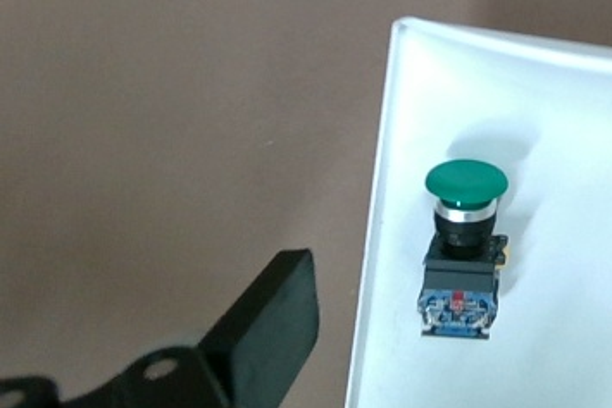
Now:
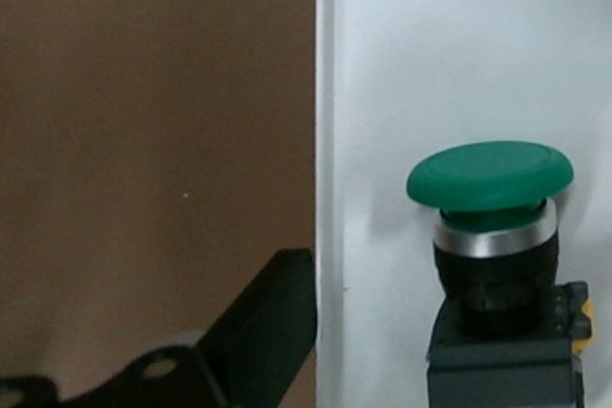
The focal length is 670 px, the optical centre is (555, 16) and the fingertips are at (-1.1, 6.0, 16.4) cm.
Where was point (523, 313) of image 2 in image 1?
[474, 248]
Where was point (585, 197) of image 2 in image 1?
[513, 192]
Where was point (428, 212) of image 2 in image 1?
[433, 195]
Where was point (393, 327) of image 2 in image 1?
[407, 245]
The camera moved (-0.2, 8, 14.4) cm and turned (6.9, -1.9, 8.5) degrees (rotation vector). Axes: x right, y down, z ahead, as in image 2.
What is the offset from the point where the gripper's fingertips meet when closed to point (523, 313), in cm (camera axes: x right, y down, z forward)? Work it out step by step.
In image 1: (474, 248)
Lens distortion: small
Corrected for the turn = (474, 248) rotated by (-6.9, 1.9, -8.5) degrees = (536, 350)
Shift in y = 350 - 313 = 37 px
Pixels from centre = 350 - 16 = 334 px
Depth = (focal length * move down - pixels from centre * move ahead) / shift = (670 * 8 - 334 * 14.4) / 37 = (5360 - 4809.6) / 37 = 550.4 / 37 = 14.9 cm
Right of the camera = (x - centre x) * depth / focal length = (523 - 555) * 14.9 / 670 = -0.7 cm
Down from the camera = (y - centre y) * depth / focal length = (313 - 16) * 14.9 / 670 = 6.6 cm
From the fingertips = (right, down, depth) - fingertips = (-0.7, 6.6, 14.9) - (-1.1, 6.0, 16.4) = (0.4, 0.6, -1.5) cm
If I closed now, would that point be between the fingertips? yes
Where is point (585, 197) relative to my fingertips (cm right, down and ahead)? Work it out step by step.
In image 1: (513, 192)
Lens distortion: small
Corrected for the turn = (513, 192) rotated by (-6.9, 1.9, -8.5) degrees = (568, 284)
Shift in y = 284 - 197 = 87 px
Pixels from centre = 284 - 16 = 268 px
Depth = (focal length * move down - pixels from centre * move ahead) / shift = (670 * 8 - 268 * 14.4) / 87 = (5360 - 3859.2) / 87 = 1500.8 / 87 = 17.3 cm
Right of the camera = (x - centre x) * depth / focal length = (585 - 555) * 17.3 / 670 = 0.8 cm
Down from the camera = (y - centre y) * depth / focal length = (197 - 16) * 17.3 / 670 = 4.7 cm
From the fingertips = (right, down, depth) - fingertips = (0.8, 4.7, 17.3) - (-1.1, 6.0, 16.4) = (1.9, -1.3, 0.9) cm
If I closed now, would that point be between the fingertips? maybe
